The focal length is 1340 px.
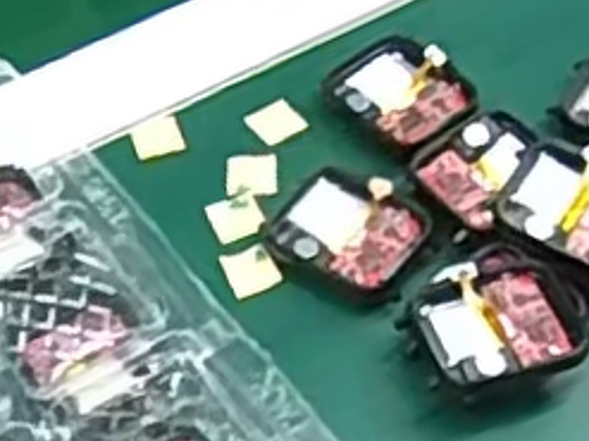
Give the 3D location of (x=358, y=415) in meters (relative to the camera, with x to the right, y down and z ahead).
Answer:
(0.018, 0.055, 0.377)

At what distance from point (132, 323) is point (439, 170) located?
111mm

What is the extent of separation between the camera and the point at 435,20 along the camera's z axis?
46.7 centimetres

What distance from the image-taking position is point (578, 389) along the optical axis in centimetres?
37.7

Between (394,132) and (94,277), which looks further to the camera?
(394,132)

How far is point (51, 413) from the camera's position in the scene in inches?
13.87

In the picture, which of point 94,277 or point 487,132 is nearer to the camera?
point 94,277

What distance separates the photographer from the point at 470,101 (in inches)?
17.21

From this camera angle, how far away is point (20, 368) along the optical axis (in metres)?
0.361

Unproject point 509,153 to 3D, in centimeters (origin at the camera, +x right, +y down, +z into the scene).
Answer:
(6.5, -2.0, 41.8)

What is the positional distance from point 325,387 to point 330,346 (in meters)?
0.014

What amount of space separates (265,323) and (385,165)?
6.4cm

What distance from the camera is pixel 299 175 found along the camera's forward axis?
1.405 feet

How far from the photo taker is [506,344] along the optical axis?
36.9 centimetres

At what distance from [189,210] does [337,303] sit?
0.058 metres

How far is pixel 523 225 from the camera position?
0.392 meters

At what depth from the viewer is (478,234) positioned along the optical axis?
401 millimetres

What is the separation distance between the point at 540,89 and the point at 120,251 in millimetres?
151

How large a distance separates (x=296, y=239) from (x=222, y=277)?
0.082 ft

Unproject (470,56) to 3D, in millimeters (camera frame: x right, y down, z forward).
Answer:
(58, -54, 455)

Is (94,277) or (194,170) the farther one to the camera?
(194,170)
